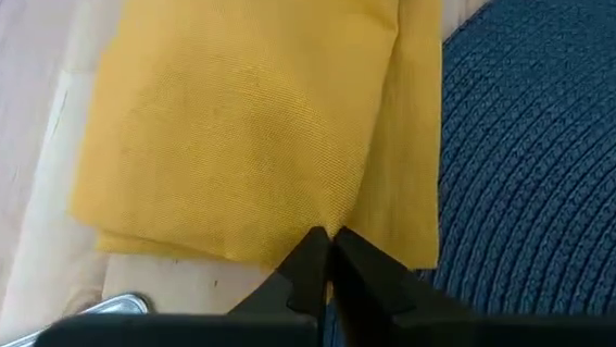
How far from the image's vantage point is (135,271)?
13.6 centimetres

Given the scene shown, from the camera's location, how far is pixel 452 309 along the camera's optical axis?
0.193 feet

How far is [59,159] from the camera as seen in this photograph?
14.9 centimetres

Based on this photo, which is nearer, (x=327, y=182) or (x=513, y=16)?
(x=327, y=182)

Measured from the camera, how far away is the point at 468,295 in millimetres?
123

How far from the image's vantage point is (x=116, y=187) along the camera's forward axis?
119 millimetres

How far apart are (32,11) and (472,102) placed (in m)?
0.204

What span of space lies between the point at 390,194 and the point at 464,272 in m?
0.037

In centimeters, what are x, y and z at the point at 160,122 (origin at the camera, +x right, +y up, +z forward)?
(-5.0, 1.7, 11.8)

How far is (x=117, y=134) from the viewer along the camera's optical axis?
0.392 ft

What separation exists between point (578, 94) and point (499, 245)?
64 millimetres

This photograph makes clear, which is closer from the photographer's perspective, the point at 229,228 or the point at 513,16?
the point at 229,228

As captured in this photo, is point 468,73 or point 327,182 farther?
point 468,73

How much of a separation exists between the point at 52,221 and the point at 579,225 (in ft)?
0.668

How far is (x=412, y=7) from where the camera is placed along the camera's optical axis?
0.143 m

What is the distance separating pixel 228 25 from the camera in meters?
0.118

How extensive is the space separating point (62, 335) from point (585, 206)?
0.501 feet

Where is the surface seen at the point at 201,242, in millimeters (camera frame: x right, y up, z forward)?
(-36, -23, 117)

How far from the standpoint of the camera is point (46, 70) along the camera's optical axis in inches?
6.25

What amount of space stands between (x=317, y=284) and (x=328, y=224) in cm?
4.5

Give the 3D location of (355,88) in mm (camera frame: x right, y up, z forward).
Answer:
(17, 31, 129)
